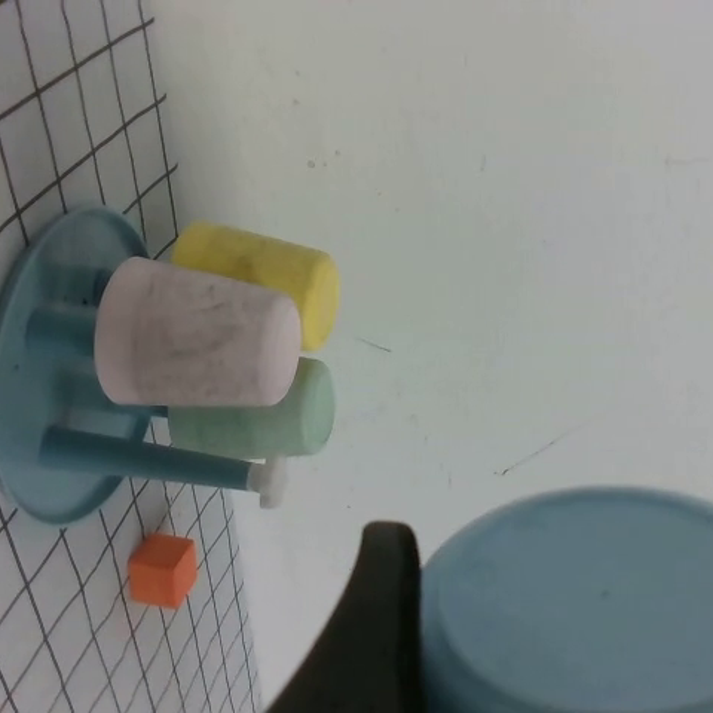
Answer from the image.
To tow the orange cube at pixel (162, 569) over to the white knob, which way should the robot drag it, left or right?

right

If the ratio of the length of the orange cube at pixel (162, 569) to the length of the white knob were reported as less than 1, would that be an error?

yes

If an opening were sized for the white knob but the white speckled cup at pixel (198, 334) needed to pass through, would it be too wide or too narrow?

too narrow

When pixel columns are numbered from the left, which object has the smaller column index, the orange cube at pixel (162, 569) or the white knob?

the orange cube

